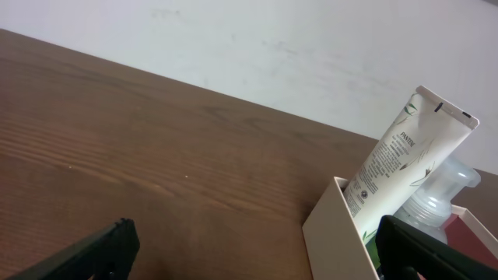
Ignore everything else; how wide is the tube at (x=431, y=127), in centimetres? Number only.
5.1

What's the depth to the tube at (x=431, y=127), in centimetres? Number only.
20.5

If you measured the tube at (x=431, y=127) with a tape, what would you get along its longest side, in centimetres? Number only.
12.7

